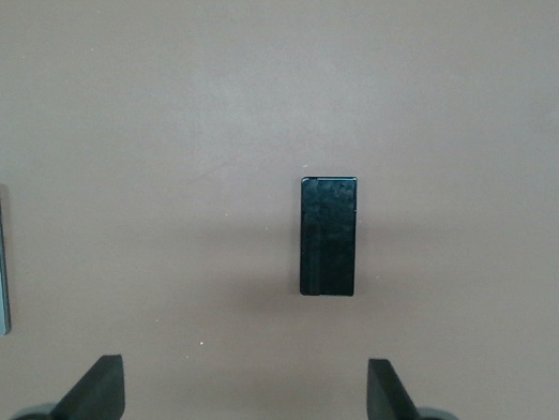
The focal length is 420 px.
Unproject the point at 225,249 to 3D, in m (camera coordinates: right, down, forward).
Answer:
(-0.072, 0.052, 0.554)

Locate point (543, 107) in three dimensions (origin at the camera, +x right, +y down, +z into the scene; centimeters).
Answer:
(33.5, -13.0, 52.5)

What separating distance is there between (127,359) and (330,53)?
0.495 meters

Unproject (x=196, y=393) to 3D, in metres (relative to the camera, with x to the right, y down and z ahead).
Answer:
(-0.117, 0.260, 0.578)

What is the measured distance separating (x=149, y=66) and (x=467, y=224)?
0.460 meters

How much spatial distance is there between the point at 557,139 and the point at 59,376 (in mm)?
746

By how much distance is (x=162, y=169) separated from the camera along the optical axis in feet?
1.785

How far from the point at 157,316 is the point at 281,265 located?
18.5 centimetres

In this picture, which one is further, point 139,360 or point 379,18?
point 139,360

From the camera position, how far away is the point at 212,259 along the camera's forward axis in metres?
0.556

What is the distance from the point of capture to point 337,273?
1.792ft

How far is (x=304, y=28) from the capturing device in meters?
0.521

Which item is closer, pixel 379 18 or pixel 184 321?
pixel 379 18

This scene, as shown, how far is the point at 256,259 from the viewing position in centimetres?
55.5

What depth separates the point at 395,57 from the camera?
52.2 cm

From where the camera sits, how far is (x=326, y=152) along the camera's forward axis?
1.765ft

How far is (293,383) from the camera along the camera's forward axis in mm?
573

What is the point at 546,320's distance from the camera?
0.556 meters

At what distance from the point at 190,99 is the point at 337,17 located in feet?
0.695

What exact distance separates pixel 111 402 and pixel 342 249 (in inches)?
16.78
